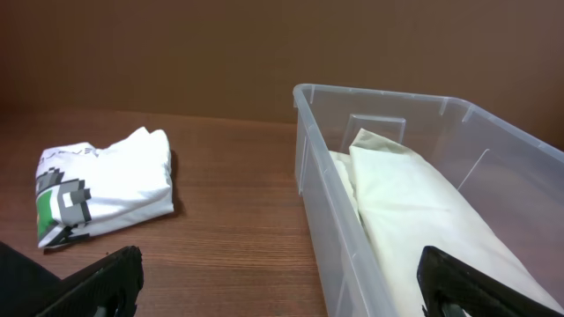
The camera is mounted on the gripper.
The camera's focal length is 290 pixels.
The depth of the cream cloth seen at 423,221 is 309 millimeters.
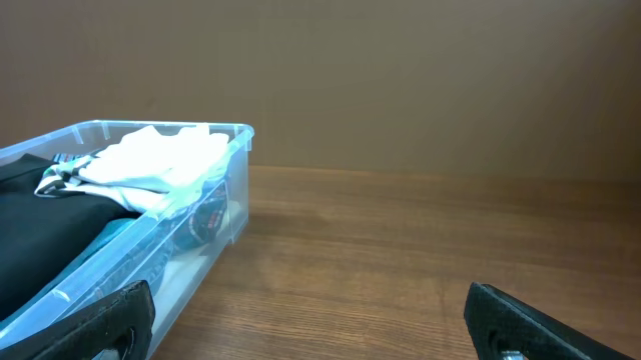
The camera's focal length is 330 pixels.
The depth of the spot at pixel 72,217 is 274 millimeters.
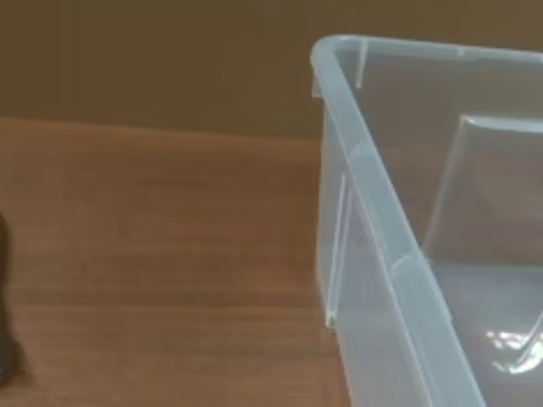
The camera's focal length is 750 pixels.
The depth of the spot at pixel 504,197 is 449 millimeters.
